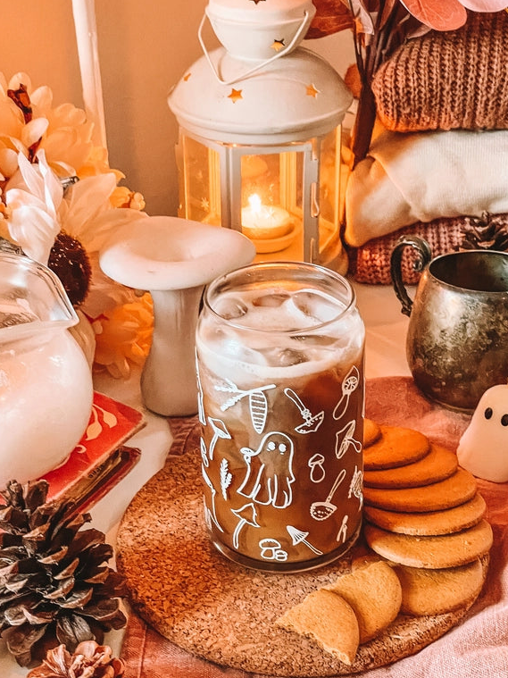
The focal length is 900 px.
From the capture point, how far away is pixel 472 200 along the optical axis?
0.84 meters

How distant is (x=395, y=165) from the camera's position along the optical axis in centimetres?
85

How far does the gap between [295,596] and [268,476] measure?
8 cm

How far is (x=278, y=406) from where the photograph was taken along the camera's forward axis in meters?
0.50

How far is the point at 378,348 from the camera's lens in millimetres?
825

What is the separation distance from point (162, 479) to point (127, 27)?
20.4 inches

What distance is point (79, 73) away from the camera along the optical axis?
93cm

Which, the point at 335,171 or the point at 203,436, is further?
the point at 335,171

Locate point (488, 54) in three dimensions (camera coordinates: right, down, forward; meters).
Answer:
(0.21, -0.25, 0.78)

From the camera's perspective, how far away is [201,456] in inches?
24.3

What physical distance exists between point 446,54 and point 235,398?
0.43 meters

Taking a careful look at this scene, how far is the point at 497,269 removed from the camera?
721 millimetres

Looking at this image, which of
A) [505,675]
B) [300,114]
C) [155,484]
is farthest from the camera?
[300,114]

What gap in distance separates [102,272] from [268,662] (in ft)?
1.17

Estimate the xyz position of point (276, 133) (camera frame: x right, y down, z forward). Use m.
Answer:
(0.02, -0.18, 0.78)

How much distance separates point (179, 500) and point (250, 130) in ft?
1.10

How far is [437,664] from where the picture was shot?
0.49 meters

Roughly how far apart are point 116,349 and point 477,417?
313 mm

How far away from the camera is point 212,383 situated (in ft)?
1.69

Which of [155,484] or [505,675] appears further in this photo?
[155,484]

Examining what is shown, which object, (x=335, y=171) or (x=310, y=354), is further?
(x=335, y=171)

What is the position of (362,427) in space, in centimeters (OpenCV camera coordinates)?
(7, 6, 56)

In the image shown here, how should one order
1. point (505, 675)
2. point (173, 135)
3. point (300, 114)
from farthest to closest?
point (173, 135), point (300, 114), point (505, 675)
